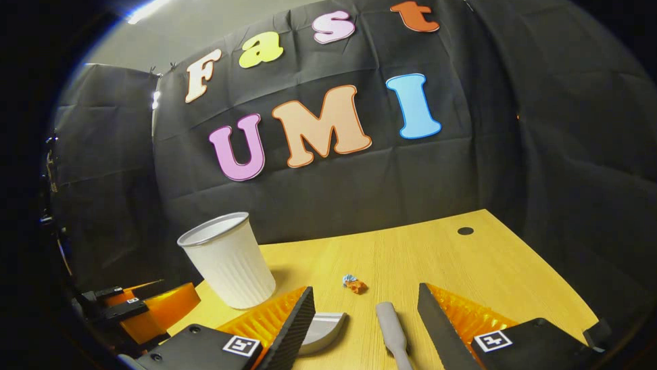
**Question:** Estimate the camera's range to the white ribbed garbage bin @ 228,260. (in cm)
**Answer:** 42.5

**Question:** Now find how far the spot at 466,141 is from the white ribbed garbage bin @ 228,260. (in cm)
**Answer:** 87.2

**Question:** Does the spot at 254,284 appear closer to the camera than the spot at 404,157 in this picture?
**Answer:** yes

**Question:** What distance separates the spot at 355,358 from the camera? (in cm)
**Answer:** 25.3

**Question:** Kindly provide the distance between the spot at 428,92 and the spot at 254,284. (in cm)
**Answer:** 89.9

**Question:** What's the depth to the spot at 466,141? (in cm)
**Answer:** 70.9

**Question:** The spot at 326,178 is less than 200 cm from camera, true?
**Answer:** yes

